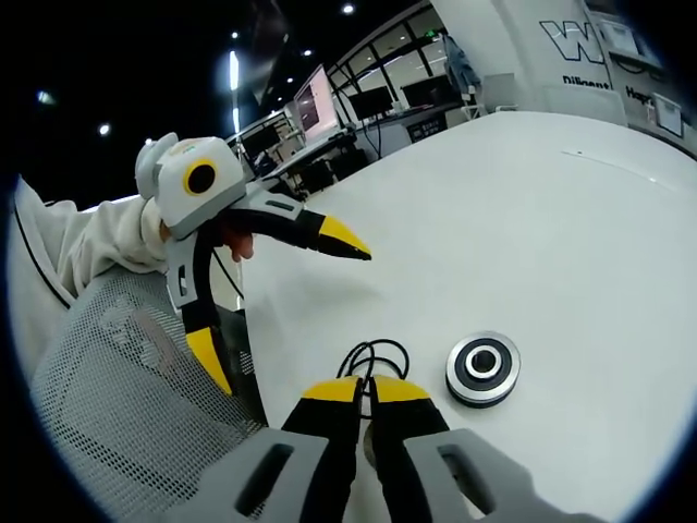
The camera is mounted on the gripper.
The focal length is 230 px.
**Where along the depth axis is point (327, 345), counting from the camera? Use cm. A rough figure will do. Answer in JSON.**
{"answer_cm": 18}

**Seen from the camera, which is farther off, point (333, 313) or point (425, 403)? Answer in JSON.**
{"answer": "point (333, 313)"}

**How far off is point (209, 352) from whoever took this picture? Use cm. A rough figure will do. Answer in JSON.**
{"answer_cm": 12}

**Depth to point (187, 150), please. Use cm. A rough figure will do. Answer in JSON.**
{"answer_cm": 12}

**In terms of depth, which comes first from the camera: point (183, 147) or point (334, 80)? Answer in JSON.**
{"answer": "point (183, 147)"}

